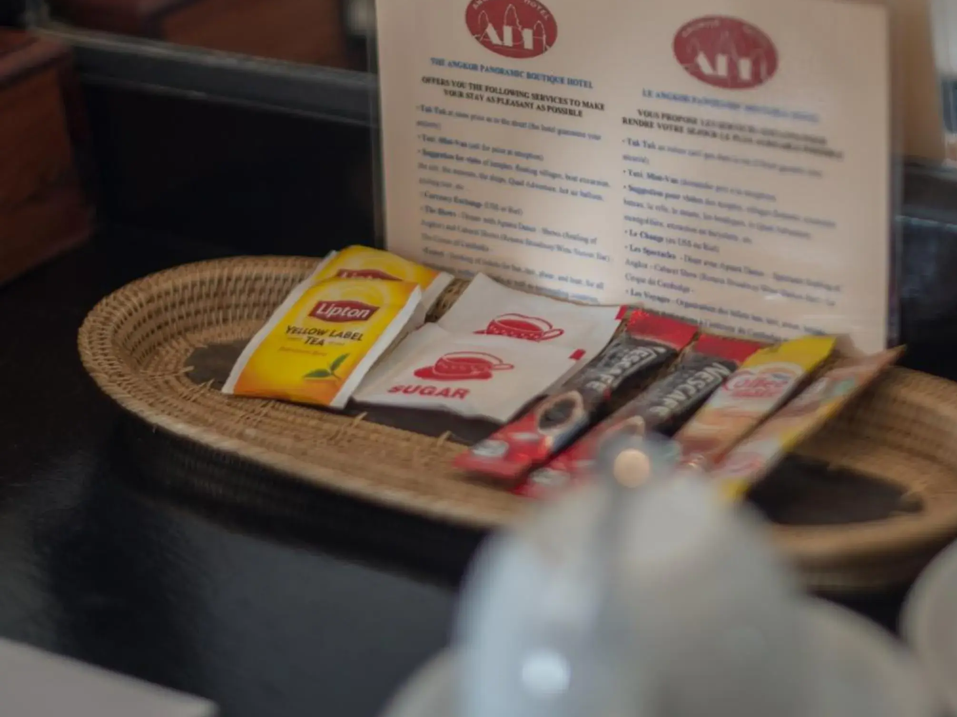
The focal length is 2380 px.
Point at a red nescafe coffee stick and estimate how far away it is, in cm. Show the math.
Position in the image: (650, 410)
Edges: (518, 493), (753, 341)
Span in the image = sqrt((753 - 518)^2 + (493 - 341)^2) = 280 px
Physical span: about 9.5 cm
Depth = focal length * physical span / span in the image = 2380 * 9.5 / 280 = 80.8 cm
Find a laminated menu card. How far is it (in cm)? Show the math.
Position in the image: (641, 139)
Edges: (380, 66), (890, 211)
Span in the image = sqrt((890 - 380)^2 + (211 - 66)^2) = 530 px
Physical span: about 18.7 cm
Depth = focal length * physical span / span in the image = 2380 * 18.7 / 530 = 84.0 cm
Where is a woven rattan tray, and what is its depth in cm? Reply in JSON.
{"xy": [421, 479], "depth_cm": 78.2}
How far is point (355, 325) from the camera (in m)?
0.858
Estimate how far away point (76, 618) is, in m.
0.751
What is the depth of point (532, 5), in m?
0.843
